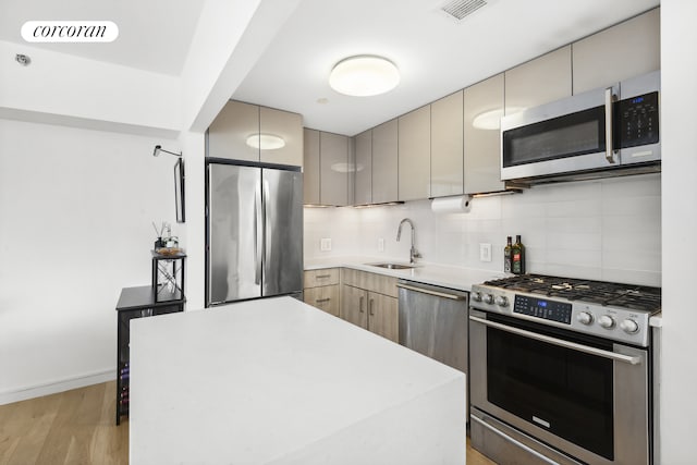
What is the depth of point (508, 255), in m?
2.428
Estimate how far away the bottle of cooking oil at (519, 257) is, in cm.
236.9
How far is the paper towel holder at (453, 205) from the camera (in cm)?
257.8
